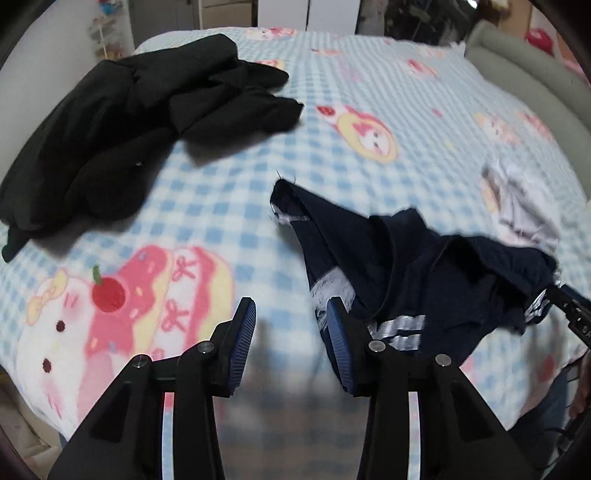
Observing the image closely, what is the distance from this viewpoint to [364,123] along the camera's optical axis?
0.290 m

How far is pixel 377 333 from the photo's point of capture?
0.423 feet

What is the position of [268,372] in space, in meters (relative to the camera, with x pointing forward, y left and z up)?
(0.129, 0.014, -0.081)

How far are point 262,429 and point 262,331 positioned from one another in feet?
0.223

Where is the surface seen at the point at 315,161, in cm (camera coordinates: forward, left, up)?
(23.4, -2.7, 9.1)

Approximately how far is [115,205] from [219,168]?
0.120 m

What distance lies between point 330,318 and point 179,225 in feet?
0.499

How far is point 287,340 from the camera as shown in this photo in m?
0.142

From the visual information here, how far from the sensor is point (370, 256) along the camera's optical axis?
15.2cm

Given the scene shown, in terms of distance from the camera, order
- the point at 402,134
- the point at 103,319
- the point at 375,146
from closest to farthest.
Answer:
the point at 103,319 < the point at 375,146 < the point at 402,134

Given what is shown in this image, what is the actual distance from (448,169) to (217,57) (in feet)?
1.213

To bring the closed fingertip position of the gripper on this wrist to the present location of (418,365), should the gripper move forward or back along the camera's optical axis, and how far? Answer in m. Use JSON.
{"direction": "back", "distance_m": 0.064}

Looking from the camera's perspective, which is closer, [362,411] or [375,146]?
[362,411]

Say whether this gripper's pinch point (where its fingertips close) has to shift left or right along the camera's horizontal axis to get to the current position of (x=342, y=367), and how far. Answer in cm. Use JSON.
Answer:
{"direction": "right", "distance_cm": 2.0}

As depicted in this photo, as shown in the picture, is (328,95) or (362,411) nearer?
(362,411)

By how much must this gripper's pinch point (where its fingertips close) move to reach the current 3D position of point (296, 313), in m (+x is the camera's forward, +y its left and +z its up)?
(0.022, -0.004, -0.012)

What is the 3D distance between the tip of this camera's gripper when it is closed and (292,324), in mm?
26

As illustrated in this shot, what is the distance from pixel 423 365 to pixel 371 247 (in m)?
0.099

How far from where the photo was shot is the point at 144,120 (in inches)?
7.45

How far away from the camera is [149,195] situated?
0.202m

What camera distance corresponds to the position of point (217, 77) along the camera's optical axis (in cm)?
22.1

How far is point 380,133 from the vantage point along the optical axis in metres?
0.284

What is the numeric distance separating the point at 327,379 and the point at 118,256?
20.0 cm

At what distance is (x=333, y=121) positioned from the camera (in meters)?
0.277

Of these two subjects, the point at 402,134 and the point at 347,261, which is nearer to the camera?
the point at 347,261

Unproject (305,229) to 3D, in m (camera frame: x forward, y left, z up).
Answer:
(0.158, -0.010, 0.011)

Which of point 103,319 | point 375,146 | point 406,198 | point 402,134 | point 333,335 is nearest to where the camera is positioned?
point 333,335
